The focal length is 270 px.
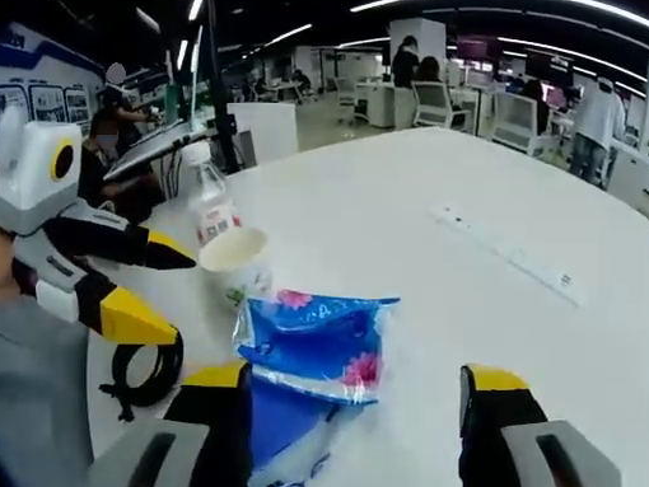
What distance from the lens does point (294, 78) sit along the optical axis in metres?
5.003

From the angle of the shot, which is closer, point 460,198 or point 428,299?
point 428,299

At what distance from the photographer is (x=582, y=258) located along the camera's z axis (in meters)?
0.278

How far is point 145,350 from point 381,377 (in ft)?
0.883

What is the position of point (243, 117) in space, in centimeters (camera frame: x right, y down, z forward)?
(-64.1, -96.6, 185.7)

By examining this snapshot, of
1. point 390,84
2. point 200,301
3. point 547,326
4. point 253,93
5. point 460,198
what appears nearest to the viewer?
point 547,326

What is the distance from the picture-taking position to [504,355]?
20.1 cm

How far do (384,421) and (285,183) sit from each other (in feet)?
1.646

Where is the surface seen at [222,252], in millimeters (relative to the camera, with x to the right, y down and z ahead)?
(-103, 8, 258)

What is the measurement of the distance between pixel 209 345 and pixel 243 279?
0.301 feet

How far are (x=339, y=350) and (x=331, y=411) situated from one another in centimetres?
5.2

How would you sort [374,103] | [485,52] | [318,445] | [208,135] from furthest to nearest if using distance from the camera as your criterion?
[374,103] > [485,52] > [208,135] > [318,445]

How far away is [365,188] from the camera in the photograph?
0.514m

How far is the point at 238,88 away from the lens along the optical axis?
476.2 cm

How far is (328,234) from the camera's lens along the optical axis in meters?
0.399

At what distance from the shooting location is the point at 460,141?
0.770 m

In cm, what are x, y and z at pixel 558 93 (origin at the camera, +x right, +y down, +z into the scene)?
(241.5, -165.6, 170.0)

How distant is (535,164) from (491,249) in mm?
539

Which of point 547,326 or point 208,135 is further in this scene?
point 208,135

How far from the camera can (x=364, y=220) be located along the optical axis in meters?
0.419

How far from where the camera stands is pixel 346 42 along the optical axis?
4.602m

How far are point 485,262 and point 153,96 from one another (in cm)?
523.1
